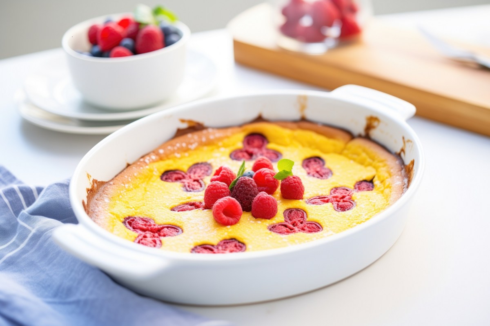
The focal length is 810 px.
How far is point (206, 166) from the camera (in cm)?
64.5
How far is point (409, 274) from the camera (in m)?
0.535
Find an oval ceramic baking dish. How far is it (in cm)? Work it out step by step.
Position in the image: (245, 267)
Opposite edges: (63, 247), (421, 156)
Apparent size = √((421 − 63)² + (247 − 156)²) = 369 px
Actual size ≈ 23.3 cm
Depth = focal length × actual size ÷ apparent size = 810 × 23.3 ÷ 369 = 51.1 cm
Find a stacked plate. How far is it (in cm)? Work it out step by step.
Position in the image: (89, 119)
Opposite edges: (17, 106), (215, 83)
Apparent size = √((215 − 17)² + (106 − 83)²) = 199 px
Actual size ≈ 18.5 cm
Depth = focal length × actual size ÷ apparent size = 810 × 18.5 ÷ 199 = 75.3 cm
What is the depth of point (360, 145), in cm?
65.1
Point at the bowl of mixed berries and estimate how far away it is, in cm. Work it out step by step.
Position in the image: (127, 58)
Opposite edges: (69, 68), (185, 47)
Apparent size = √((185 − 69)² + (68 − 47)²) = 118 px
Actual size ≈ 10.5 cm
Depth = focal length × actual size ÷ apparent size = 810 × 10.5 ÷ 118 = 72.1 cm
